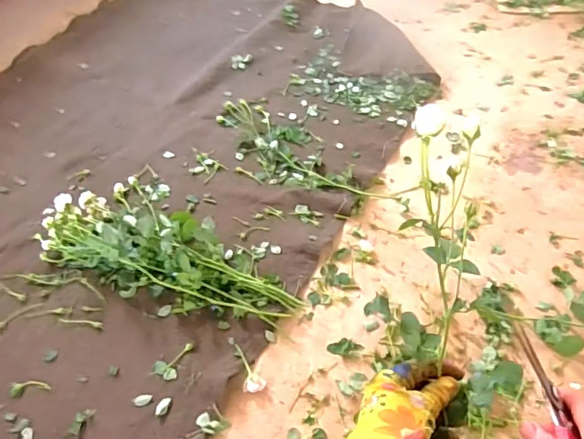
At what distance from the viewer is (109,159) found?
1.12 meters

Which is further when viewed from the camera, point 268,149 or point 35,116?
point 35,116

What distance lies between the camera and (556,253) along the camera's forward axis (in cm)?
89.0

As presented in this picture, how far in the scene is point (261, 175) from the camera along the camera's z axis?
105.3 cm

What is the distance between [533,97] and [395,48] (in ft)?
1.16

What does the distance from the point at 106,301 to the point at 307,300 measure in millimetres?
351

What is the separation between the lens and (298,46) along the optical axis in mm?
1348

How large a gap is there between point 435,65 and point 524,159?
36.4cm

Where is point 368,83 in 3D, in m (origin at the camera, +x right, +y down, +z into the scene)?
(0.188, -0.332, 1.214)

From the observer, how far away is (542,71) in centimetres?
120.5

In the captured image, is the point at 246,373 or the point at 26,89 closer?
the point at 246,373

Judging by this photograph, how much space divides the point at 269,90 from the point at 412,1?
1.944 ft

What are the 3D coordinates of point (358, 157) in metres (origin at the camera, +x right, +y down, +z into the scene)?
(0.142, -0.132, 1.060)

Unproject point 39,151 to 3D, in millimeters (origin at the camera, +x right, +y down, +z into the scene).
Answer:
(-589, -159, 1159)

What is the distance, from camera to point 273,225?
950 millimetres

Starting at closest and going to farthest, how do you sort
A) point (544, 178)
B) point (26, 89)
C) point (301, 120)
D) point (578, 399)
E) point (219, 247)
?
point (578, 399)
point (219, 247)
point (544, 178)
point (301, 120)
point (26, 89)

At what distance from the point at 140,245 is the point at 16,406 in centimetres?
31.3

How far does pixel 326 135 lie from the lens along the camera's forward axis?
110.8cm

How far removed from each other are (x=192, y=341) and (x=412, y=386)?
0.45m

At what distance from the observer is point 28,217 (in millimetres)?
1016

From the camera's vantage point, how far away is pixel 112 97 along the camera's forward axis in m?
1.24

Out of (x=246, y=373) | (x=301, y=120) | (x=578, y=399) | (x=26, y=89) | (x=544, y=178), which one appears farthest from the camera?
(x=26, y=89)

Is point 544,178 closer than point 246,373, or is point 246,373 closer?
point 246,373
